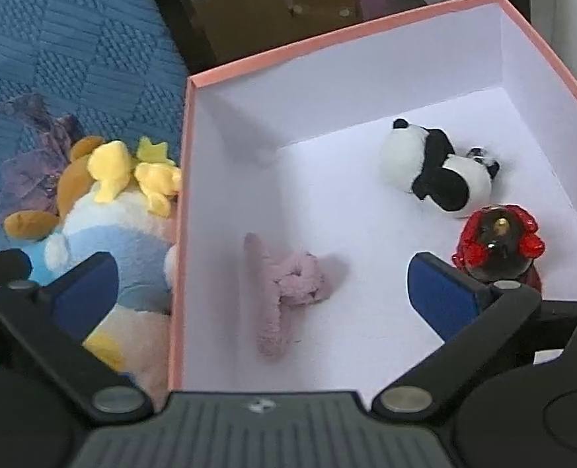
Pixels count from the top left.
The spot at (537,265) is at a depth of 35.7 cm.
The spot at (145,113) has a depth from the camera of 50.2 cm.
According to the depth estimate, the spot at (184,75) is 45.2 cm from the camera.
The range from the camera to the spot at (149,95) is 48.2 cm.
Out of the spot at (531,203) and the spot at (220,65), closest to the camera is the spot at (531,203).
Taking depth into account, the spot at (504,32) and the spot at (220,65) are 27.6 cm apart.
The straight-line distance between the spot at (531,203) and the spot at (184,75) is 34.3 cm.
